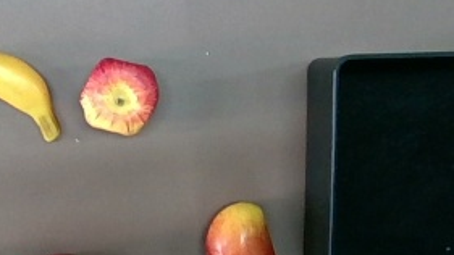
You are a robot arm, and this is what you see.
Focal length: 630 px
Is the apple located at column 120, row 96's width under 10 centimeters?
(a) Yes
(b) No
a
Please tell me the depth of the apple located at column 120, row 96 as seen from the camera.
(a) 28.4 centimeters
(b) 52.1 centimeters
b
